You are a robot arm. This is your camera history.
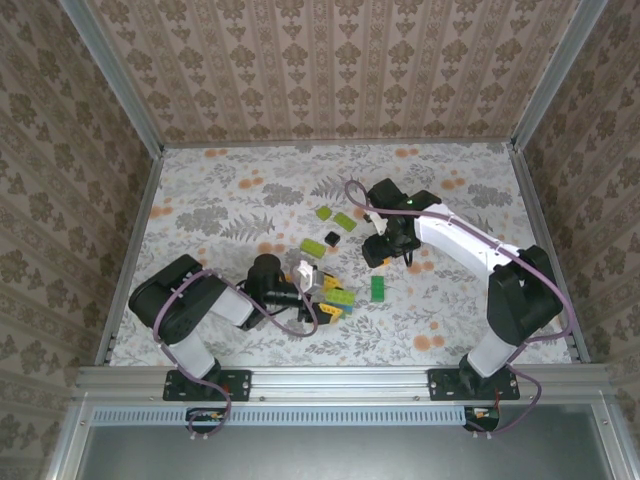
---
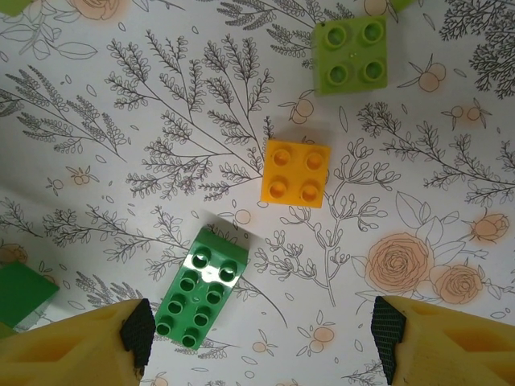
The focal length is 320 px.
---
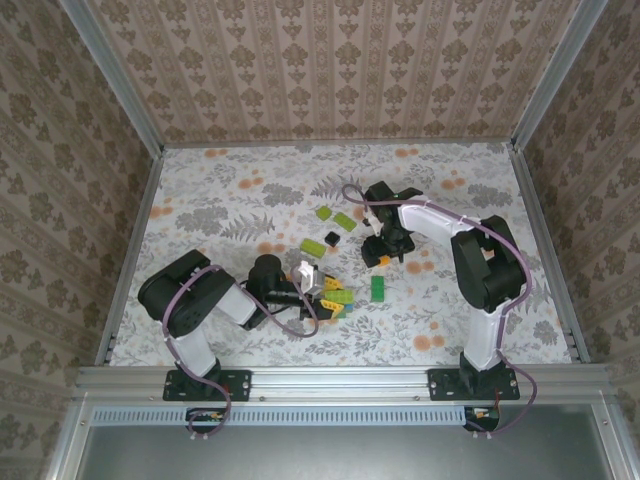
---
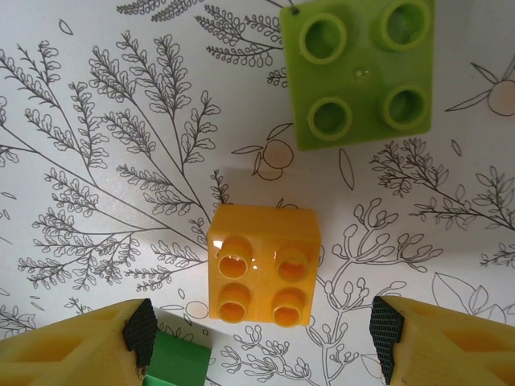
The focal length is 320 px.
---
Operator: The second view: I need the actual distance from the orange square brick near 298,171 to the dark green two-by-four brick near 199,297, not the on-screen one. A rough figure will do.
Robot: 0.09 metres.
